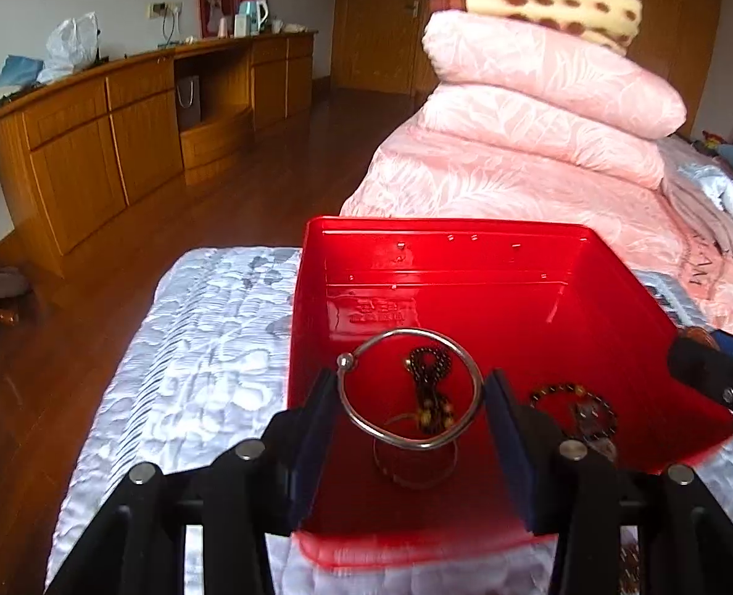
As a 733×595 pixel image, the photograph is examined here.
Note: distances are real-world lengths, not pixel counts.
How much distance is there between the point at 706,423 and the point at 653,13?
3.603 meters

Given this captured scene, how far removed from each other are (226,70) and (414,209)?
1.815 metres

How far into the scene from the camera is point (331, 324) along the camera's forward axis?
0.965 feet

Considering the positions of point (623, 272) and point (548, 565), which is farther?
point (623, 272)

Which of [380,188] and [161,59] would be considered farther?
[161,59]

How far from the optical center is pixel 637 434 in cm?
20.5

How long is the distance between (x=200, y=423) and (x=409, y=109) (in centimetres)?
329.3

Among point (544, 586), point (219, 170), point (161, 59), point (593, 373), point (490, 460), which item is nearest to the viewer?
point (544, 586)

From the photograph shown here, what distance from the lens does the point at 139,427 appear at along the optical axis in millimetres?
210

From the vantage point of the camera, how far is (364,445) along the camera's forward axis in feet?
0.698

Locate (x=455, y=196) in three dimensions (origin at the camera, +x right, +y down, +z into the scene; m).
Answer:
(0.165, -0.191, 0.684)

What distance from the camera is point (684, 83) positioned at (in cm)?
200.0

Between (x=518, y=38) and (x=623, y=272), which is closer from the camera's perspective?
(x=623, y=272)

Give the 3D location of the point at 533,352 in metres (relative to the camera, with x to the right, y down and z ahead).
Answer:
(0.130, 0.044, 0.275)

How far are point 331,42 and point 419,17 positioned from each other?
1000 millimetres

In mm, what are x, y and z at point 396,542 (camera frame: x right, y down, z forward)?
(8, 88, 115)

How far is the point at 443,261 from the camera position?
1.034 ft

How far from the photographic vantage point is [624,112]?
2.095ft

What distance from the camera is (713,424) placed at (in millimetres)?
148

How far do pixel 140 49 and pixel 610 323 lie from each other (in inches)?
88.98

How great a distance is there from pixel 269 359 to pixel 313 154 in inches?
77.73

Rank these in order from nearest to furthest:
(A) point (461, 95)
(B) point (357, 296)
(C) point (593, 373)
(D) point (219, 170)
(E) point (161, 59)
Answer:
(C) point (593, 373) < (B) point (357, 296) < (A) point (461, 95) < (E) point (161, 59) < (D) point (219, 170)

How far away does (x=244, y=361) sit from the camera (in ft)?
0.857
